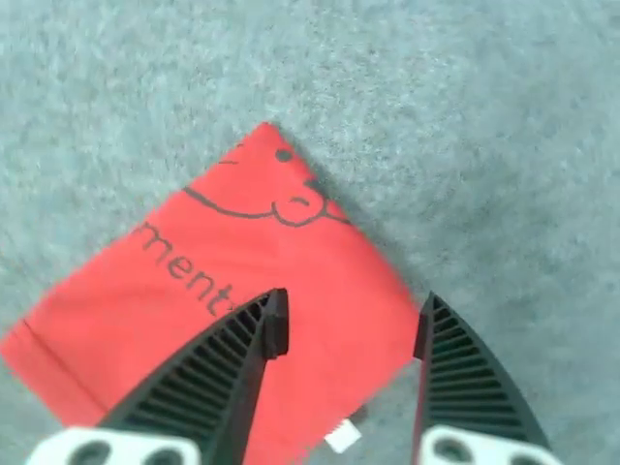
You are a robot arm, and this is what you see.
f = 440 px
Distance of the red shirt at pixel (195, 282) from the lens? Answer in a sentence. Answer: The camera is separated from the red shirt at pixel (195, 282) by 236 millimetres.
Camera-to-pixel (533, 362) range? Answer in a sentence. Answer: Along the camera's viewing axis, pixel (533, 362) is 237 millimetres out.
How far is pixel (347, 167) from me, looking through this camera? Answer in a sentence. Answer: Pixel (347, 167) appears at a camera distance of 252 millimetres.
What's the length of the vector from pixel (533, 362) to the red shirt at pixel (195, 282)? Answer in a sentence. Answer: From pixel (533, 362) to the red shirt at pixel (195, 282) it is 188 millimetres.
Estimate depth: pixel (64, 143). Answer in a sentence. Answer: The camera is separated from pixel (64, 143) by 251 millimetres.
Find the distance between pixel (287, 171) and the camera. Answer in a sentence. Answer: From where the picture was taken, pixel (287, 171) is about 244 millimetres away.
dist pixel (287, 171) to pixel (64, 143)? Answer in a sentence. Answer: Going straight from pixel (287, 171) to pixel (64, 143) covers 129 millimetres.
